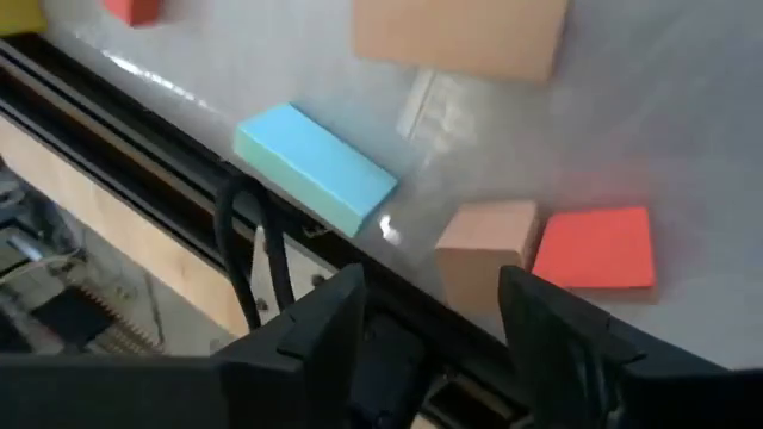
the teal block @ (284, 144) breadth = 1 in.
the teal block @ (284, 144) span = 2 in.
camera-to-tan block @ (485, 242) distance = 5 in.
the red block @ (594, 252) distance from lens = 5 in.
